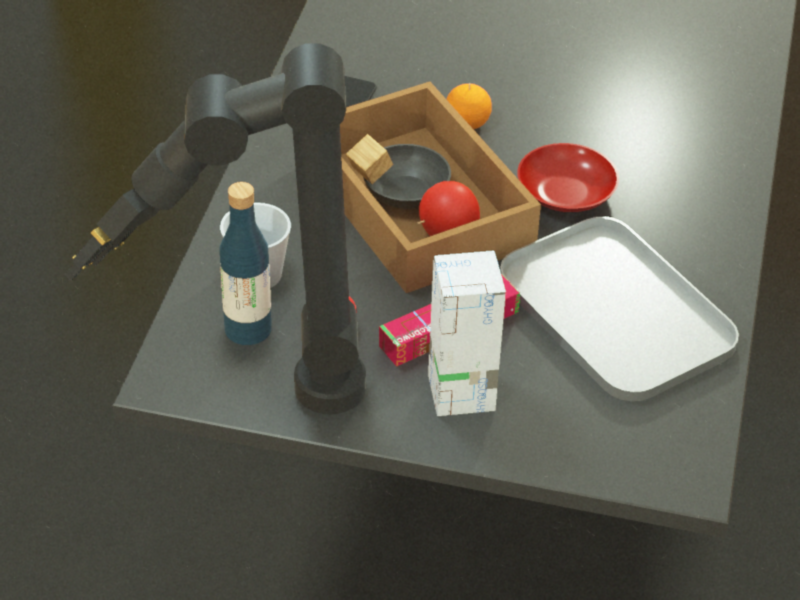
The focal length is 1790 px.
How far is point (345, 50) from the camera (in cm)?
272.2
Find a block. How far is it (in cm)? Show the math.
Location: (369, 159)
Opposite edges: (355, 145), (383, 172)
Size in the image = √((383 - 355)² + (172 - 145)²) = 39 px
True size ≈ 5.3 cm
Depth = focal length · true size / size in the image = 1790 · 5.3 / 39 = 243.3 cm
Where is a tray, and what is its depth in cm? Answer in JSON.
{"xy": [619, 308], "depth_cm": 232.3}
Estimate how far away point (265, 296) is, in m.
2.224
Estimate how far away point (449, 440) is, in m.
2.156
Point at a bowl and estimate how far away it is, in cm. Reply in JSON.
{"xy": [409, 175], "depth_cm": 250.1}
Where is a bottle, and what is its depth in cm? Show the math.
Location: (245, 271)
Opposite edges: (220, 264), (268, 262)
Size in the image = √((268 - 220)² + (264 - 262)²) = 48 px
True size ≈ 5.9 cm
Depth = focal length · true size / size in the image = 1790 · 5.9 / 48 = 220.0 cm
